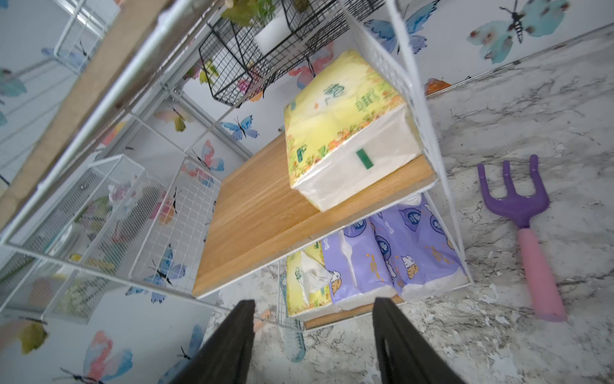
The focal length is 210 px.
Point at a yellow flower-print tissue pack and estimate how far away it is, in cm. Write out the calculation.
Location: (350, 139)
Endpoints: (288, 161), (398, 93)
Apparent span = sqrt((398 - 288)**2 + (161 - 93)**2) = 129 px
Physical span ~ 9.1 cm
Distance from the camera = focal length * physical span / apparent span = 210 * 9.1 / 129 = 14.8 cm
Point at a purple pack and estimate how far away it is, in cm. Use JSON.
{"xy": [421, 259], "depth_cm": 30.2}
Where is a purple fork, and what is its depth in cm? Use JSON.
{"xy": [516, 207], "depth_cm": 31.3}
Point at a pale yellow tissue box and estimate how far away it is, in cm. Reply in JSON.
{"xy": [303, 311], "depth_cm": 37.4}
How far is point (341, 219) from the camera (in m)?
0.181
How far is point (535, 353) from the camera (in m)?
0.247
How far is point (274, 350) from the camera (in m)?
0.437
